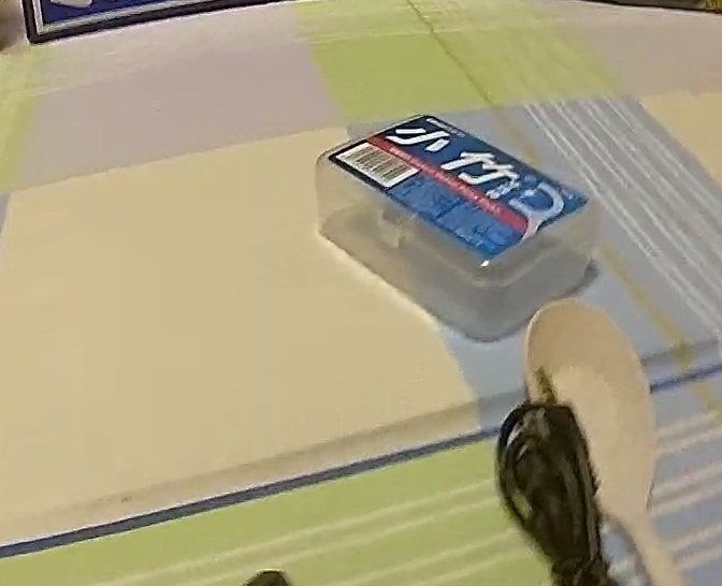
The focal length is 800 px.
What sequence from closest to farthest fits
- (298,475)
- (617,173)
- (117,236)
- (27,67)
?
1. (298,475)
2. (117,236)
3. (617,173)
4. (27,67)

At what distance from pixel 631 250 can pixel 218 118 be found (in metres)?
0.19

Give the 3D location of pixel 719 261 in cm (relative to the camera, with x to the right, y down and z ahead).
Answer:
(12.9, -1.4, 27.1)

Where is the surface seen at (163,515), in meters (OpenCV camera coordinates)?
(-0.051, 0.054, 0.192)

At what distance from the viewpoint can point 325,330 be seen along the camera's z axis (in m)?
0.24

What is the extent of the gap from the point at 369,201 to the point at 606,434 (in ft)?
0.34

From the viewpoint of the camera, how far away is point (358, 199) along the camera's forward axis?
9.99 inches

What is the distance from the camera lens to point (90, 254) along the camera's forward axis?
275 mm

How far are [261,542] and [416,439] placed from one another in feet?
0.17

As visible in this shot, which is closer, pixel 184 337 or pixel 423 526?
pixel 423 526

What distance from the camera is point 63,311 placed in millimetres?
252

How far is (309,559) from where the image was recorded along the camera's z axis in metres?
0.18

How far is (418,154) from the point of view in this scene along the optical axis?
0.26 meters

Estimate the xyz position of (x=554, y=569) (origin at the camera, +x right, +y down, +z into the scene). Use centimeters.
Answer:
(4.4, 6.5, 17.6)

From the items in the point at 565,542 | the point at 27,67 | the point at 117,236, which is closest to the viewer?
the point at 565,542

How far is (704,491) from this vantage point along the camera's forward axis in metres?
0.19

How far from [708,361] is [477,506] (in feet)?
0.31

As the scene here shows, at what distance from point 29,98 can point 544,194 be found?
0.27 metres

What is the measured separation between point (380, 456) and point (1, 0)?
37.0cm

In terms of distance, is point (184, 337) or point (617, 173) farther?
point (617, 173)

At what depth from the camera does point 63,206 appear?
299 millimetres

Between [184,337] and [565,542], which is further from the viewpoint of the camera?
[184,337]

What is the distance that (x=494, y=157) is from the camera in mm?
260
